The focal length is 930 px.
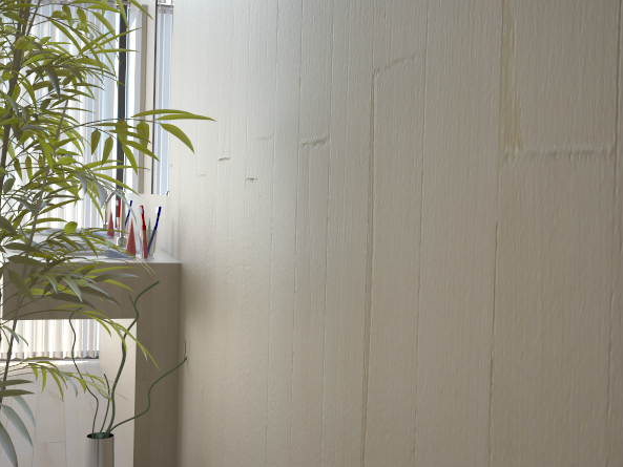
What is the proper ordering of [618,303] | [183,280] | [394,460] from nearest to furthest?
[618,303] < [394,460] < [183,280]

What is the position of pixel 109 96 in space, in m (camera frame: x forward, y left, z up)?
(5.31, 1.15, 0.78)

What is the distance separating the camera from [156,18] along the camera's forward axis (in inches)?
154

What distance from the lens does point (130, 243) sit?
3.13 metres

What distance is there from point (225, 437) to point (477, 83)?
1457 mm

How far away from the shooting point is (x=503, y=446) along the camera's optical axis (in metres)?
0.83

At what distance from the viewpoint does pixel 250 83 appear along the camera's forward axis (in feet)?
6.37

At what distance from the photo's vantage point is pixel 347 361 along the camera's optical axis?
1.27 m

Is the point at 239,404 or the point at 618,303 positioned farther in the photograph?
the point at 239,404

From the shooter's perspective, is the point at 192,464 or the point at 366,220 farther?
the point at 192,464

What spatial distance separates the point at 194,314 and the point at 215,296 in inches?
14.2

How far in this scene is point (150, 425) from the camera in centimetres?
297

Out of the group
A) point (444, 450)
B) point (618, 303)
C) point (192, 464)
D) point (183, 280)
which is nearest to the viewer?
point (618, 303)

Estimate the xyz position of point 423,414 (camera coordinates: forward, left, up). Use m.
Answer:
(1.01, -0.12, -0.19)

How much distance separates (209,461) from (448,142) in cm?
162

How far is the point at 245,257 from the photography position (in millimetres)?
1965

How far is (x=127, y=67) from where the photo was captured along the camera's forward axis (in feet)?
17.7

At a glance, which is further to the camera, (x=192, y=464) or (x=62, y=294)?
(x=192, y=464)

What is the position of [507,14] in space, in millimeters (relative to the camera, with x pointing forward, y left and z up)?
(826, -176, 197)

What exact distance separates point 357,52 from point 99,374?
410 cm

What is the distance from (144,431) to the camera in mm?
2963

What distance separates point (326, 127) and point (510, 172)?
0.60 metres

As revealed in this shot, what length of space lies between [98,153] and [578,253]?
4.80 m
